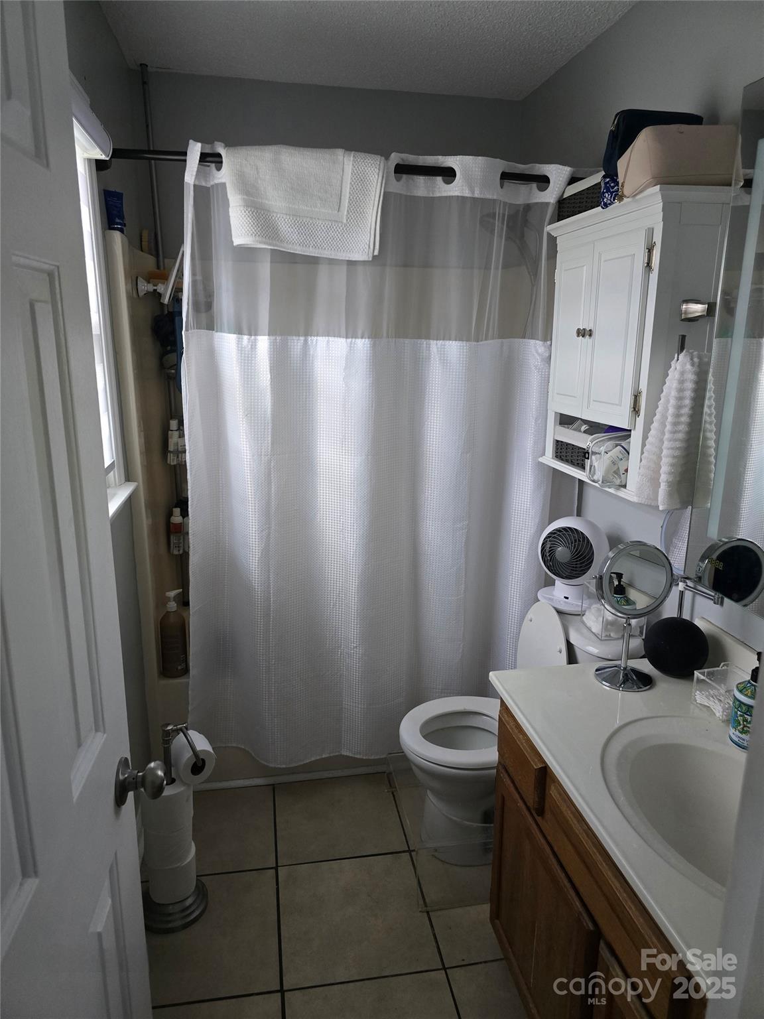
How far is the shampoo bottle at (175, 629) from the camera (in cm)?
224.1
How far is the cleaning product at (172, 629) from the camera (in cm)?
224.1
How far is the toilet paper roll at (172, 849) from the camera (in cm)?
179.9
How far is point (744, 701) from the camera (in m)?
1.232
